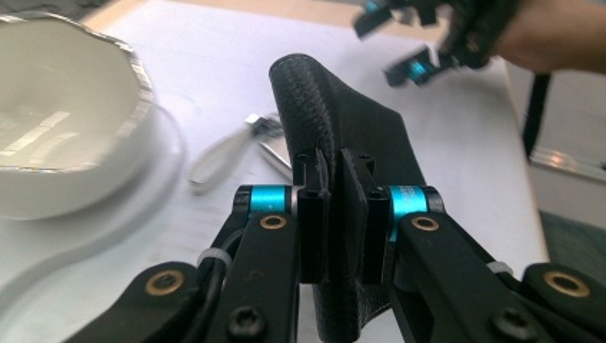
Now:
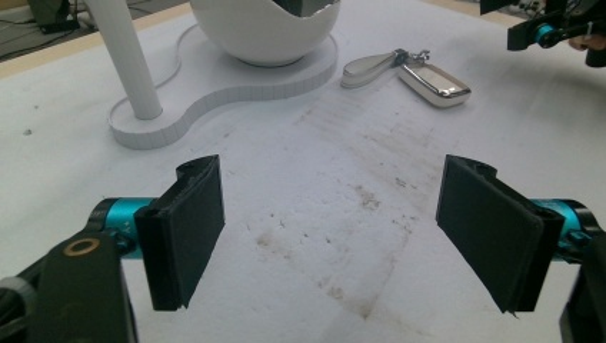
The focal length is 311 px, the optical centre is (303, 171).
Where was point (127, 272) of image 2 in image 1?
out of view
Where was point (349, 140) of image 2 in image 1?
hidden
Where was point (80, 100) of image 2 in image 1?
out of view
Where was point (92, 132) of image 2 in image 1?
out of view
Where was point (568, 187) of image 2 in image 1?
hidden
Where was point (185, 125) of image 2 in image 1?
out of view
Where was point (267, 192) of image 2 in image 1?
out of view
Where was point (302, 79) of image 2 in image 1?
[134, 213]
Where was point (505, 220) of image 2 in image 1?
on the gripper
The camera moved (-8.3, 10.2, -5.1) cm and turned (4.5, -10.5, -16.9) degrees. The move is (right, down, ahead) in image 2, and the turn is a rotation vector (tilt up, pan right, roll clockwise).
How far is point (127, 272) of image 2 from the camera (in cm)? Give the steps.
In image 1: out of view, so can't triangulate
Estimated depth ≈ 16.8 cm
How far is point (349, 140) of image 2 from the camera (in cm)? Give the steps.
In image 1: hidden, so can't triangulate
Estimated depth ≈ 25.3 cm
